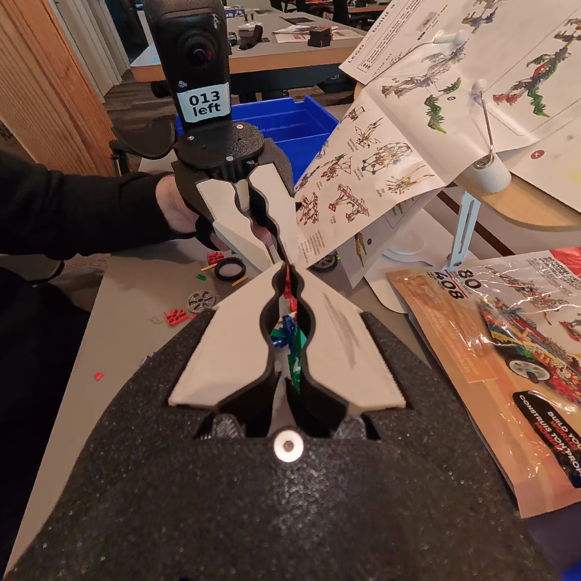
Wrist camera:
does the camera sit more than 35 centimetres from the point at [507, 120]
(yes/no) no
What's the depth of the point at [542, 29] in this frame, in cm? 18.6 centimetres
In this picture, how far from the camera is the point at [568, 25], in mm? 174 millimetres
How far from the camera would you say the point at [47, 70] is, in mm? 534 millimetres
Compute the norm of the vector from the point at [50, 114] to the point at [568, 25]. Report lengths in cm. 90.9 centimetres
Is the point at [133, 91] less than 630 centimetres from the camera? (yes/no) yes
